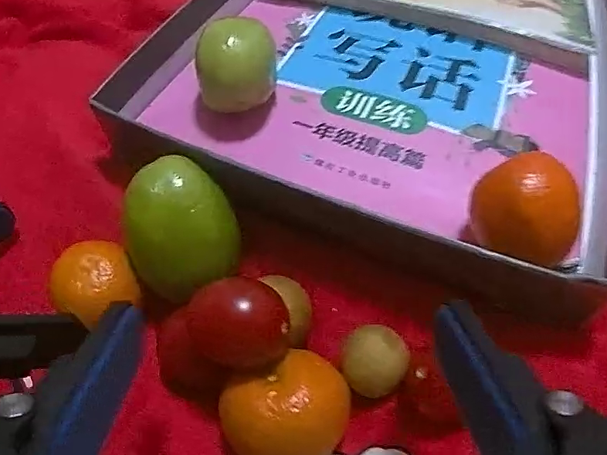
Prompt: Looking from the bottom of the picture upward, is the green apple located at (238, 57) seen later than the small orange located at (285, 419)?
Response: yes

Prompt: Does the green apple fail to be farther from the camera than the red tomato located at (238, 318)?
Response: no

Prompt: Pulled directly away from the camera, would the green apple lead the way ahead of the red tomato located at (238, 318)?
Response: yes

